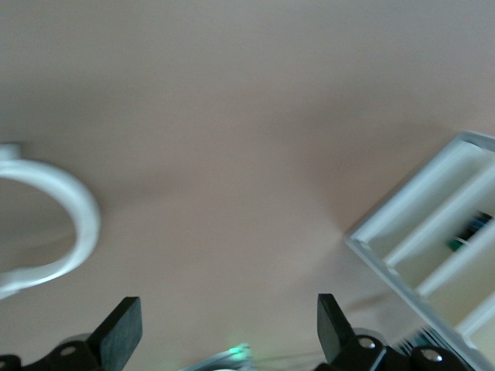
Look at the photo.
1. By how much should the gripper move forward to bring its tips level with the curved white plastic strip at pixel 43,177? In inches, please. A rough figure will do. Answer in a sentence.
To be level with the curved white plastic strip at pixel 43,177, the gripper must still advance 7 in.
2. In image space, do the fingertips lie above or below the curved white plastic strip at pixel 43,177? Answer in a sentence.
In the picture, the fingertips are below the curved white plastic strip at pixel 43,177.
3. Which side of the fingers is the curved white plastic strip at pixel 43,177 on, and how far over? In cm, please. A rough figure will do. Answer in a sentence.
The left/right gap between the gripper fingers and the curved white plastic strip at pixel 43,177 measures 22 cm left.
